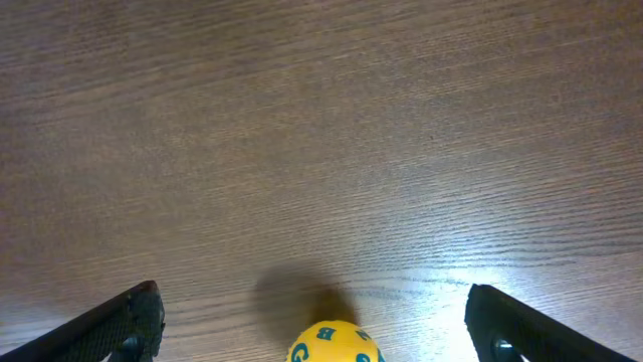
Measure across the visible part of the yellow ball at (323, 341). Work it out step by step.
Real size ≈ 4.9 cm
Endpoints: (295, 341), (374, 341)
Size in the image = 374 − 295 = 79 px
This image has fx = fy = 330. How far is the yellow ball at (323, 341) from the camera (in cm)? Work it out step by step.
Distance from the camera = focal length × real size ÷ size in the image = 330 × 4.9 ÷ 79 = 20.5 cm
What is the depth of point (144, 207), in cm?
22.0
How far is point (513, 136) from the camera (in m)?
0.214
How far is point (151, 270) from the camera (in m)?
0.229
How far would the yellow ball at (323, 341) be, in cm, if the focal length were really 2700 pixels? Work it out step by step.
Distance from the camera = focal length × real size ÷ size in the image = 2700 × 4.9 ÷ 79 = 167.5 cm
